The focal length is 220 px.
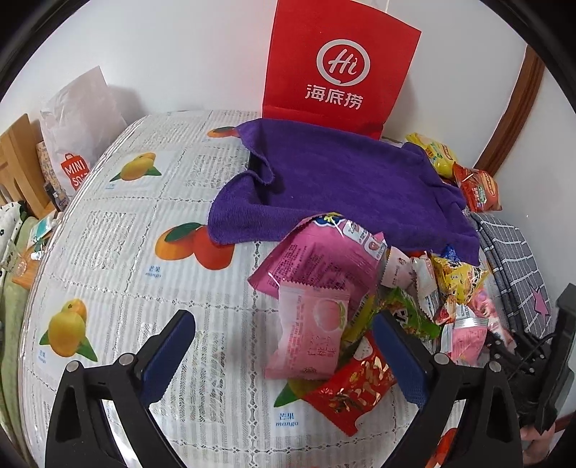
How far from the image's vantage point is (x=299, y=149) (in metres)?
0.316

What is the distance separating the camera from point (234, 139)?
32.6 cm

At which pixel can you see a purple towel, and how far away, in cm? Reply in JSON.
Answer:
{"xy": [345, 191], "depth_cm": 28.1}

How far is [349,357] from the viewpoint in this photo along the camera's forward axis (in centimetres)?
15.2

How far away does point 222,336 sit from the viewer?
163 mm

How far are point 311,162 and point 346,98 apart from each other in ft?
0.454

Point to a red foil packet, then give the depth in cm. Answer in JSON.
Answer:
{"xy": [355, 390], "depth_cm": 13.0}

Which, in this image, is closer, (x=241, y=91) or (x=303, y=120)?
(x=303, y=120)

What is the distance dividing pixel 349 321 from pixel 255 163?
0.645 feet

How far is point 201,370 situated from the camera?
14.3 cm

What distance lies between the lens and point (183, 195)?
238mm

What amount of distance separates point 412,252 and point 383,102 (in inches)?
10.42

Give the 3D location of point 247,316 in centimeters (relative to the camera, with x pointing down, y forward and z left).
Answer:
(5.6, 17.6, 3.0)

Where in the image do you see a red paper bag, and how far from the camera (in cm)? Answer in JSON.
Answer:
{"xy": [338, 68], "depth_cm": 24.6}

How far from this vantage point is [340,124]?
1.100ft

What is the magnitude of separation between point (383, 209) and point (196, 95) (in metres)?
0.437

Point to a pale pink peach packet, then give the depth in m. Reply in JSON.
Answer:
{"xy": [311, 334], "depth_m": 0.144}

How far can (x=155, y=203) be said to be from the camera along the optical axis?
0.226 meters

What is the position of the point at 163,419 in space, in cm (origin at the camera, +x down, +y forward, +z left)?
(13.0, 11.2, 9.2)

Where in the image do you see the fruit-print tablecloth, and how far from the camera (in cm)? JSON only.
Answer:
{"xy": [118, 260], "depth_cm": 17.9}

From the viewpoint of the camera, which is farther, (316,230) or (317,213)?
(317,213)

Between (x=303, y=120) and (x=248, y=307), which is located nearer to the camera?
(x=248, y=307)
